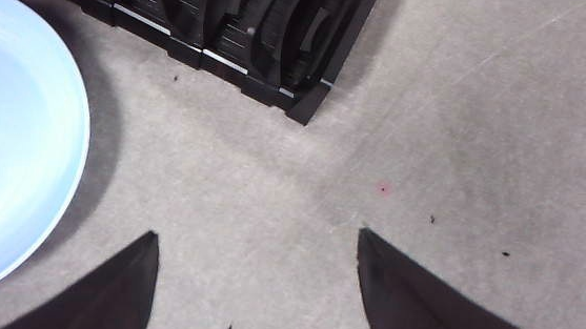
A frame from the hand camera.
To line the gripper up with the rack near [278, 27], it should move 0.01 m to the right and 0.02 m up.
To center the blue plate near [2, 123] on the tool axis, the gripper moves 0.16 m to the left and 0.03 m down.
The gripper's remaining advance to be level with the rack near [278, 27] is 0.22 m.
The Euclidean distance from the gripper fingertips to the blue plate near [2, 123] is 0.24 m.
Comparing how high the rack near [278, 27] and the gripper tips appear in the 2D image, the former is higher.
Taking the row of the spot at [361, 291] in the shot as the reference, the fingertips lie above it.
